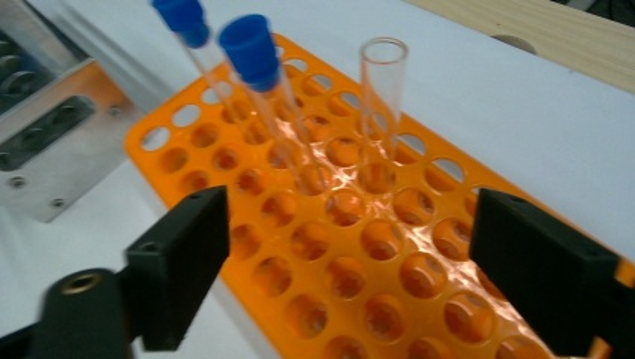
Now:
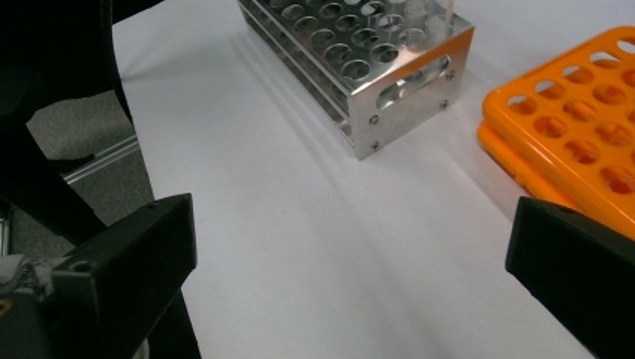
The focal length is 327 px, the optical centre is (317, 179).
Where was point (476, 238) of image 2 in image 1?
hidden
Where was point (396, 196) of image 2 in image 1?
[78, 258]
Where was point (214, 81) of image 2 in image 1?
out of view
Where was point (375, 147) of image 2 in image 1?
[59, 205]
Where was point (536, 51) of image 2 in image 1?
hidden
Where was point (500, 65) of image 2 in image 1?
hidden
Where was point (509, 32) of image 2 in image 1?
hidden
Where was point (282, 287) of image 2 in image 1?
out of view
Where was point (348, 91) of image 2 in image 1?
out of view
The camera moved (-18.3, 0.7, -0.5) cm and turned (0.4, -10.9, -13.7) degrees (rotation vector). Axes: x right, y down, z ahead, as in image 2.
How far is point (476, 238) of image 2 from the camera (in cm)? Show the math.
In image 1: hidden, so can't triangulate
Depth ~ 21.8 cm
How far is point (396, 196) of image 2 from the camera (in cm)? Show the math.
In image 1: (78, 258)
Lens distortion: small
With the camera's turn undone = (78, 258) rotated by (-0.4, 10.9, 13.7) degrees = (152, 206)
Shift in x = 152 - 396 = -244 px
Pixels from centre = 152 - 317 = -165 px
Depth = (focal length * move right - pixels from centre * move ahead) / shift = (327 * (-18.3) - (-165) * (-0.5)) / (-244) = (-5984.1 - 82.5) / (-244) = -6066.6 / (-244) = 24.9 cm
